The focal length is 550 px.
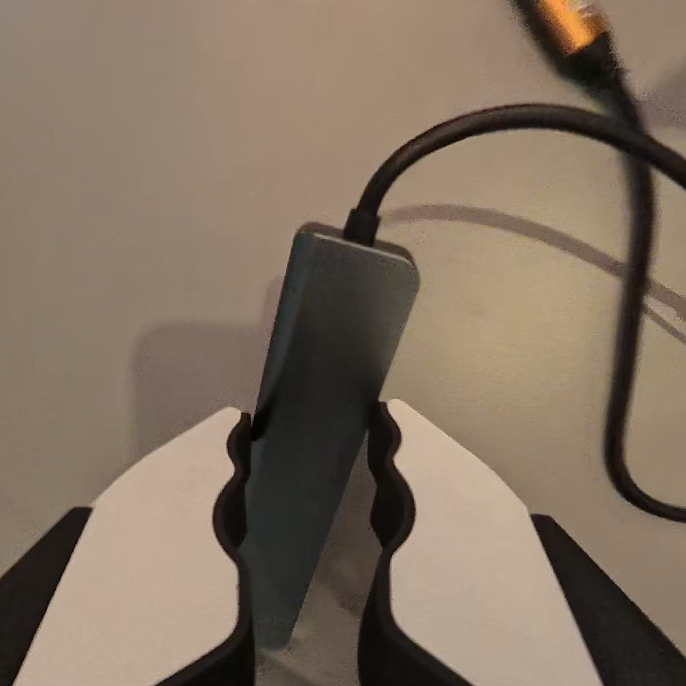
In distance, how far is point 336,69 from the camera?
183 mm

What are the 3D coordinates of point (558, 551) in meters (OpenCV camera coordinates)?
(0.033, 0.033, 0.082)

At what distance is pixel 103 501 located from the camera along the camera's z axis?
0.09 m

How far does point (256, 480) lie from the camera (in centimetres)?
13.7

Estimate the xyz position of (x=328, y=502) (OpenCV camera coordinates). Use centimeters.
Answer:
(-0.4, 4.4, 14.1)

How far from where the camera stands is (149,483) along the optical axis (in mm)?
94

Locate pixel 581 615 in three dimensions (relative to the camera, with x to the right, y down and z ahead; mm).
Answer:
(33, 38, 71)

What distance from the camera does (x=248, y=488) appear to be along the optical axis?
0.14 m

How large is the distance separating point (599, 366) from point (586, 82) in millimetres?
82

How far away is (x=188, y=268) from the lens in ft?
0.60

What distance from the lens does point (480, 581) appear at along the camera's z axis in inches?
2.98

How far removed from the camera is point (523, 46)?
18.1 centimetres

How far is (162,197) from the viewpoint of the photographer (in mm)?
185
